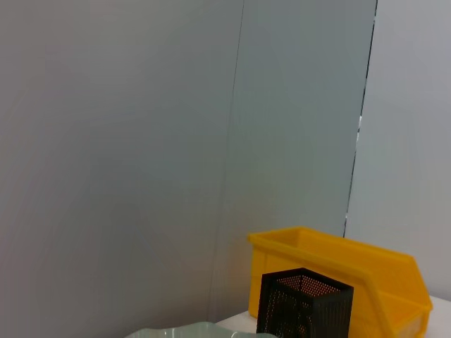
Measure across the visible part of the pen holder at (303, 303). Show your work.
Actual size ≈ 9.6 cm
Edge pixels: (259, 299), (351, 309)
Apparent size = √((351 − 259)² + (309 − 299)²) = 93 px
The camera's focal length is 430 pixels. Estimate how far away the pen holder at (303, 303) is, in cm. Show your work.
Distance = focal length × actual size / apparent size = 430 × 9.6 / 93 = 44.4 cm
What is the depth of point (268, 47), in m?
0.66
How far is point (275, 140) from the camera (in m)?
0.70
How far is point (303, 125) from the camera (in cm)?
75.4
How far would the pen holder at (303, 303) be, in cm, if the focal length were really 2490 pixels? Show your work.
Distance = focal length × actual size / apparent size = 2490 × 9.6 / 93 = 257.0 cm
